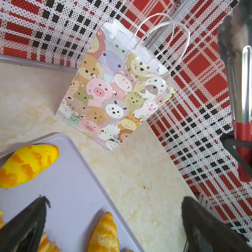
The paper bag at (x=112, y=96) within 30 in of the fingers' ends?

Yes.

